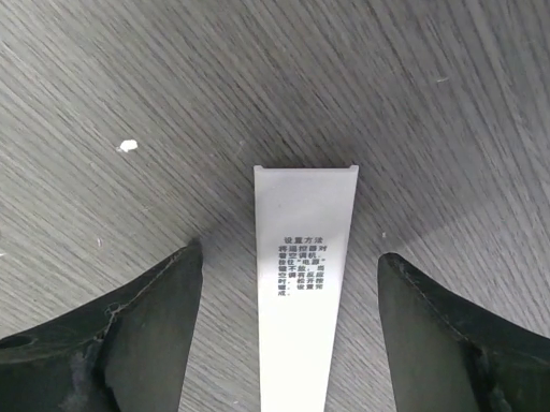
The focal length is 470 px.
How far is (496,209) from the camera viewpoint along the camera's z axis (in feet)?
0.474

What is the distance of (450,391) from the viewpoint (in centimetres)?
7.6

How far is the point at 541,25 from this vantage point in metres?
0.109

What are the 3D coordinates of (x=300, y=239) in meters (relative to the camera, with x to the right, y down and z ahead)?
(0.008, 0.010, 0.143)

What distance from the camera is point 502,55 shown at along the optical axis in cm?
11.3

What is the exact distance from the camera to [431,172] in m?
0.135

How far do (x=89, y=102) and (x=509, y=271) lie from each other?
14.7cm

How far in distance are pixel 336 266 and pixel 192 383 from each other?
9.2cm

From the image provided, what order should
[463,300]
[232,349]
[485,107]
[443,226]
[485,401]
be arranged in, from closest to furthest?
1. [485,401]
2. [463,300]
3. [485,107]
4. [443,226]
5. [232,349]

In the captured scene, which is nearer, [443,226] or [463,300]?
[463,300]

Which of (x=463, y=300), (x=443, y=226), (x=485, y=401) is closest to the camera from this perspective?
(x=485, y=401)

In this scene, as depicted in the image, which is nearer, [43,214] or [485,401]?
[485,401]

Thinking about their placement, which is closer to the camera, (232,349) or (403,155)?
(403,155)

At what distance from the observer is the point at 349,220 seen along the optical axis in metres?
0.139

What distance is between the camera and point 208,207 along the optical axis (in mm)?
141

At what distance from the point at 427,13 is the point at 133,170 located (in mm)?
86

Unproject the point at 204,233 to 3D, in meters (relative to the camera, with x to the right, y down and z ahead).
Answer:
(-0.022, 0.009, 0.147)

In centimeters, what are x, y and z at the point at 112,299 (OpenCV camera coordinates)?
(-3.4, 2.0, 9.9)

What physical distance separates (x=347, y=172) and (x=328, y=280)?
4.3cm

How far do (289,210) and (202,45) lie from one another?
0.052m

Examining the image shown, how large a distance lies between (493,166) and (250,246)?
0.078m

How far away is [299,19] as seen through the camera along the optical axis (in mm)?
107

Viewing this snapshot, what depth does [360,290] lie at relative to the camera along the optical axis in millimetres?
165
